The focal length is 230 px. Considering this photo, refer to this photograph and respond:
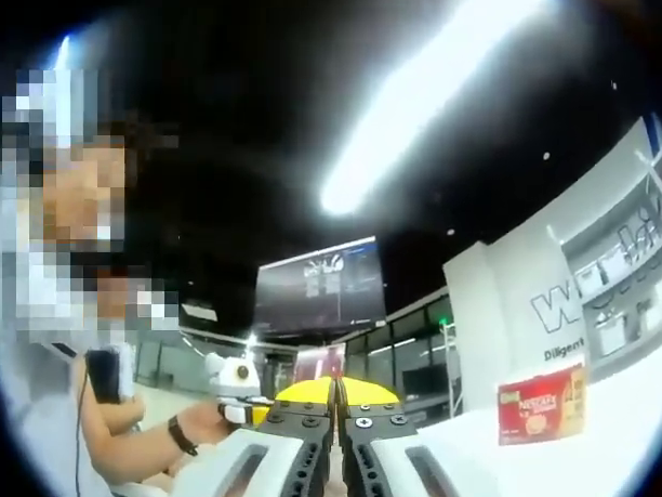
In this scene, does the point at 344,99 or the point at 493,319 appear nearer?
the point at 344,99

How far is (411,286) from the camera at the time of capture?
11.429ft

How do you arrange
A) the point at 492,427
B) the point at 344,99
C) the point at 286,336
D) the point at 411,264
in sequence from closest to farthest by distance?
the point at 492,427 < the point at 286,336 < the point at 344,99 < the point at 411,264

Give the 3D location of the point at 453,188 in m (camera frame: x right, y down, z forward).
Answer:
(1.214, -0.620, 2.002)

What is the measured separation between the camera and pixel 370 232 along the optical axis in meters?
2.565

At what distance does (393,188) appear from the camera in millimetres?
2085

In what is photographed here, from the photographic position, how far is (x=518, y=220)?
2151mm

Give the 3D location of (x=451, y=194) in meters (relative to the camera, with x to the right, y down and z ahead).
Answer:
(1.213, -0.573, 2.053)

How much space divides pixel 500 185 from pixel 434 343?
2699 millimetres

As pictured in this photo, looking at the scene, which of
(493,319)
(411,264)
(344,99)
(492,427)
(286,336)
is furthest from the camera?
(411,264)

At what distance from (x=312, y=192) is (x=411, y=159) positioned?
0.979m

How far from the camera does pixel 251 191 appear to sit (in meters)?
2.146

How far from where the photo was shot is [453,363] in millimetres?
2023

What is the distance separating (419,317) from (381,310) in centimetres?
355.8

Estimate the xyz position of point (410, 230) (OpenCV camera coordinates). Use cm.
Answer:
(90.3, -22.0, 250.1)

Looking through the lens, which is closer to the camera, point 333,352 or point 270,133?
point 333,352

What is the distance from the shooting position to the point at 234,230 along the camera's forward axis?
8.389 ft

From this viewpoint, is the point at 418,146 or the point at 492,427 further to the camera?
the point at 418,146

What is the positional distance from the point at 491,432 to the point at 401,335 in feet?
12.819

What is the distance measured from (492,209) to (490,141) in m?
0.892

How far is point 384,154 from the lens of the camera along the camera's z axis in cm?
164.0

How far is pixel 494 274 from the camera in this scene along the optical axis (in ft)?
7.570

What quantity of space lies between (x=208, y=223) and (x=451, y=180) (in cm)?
270.0
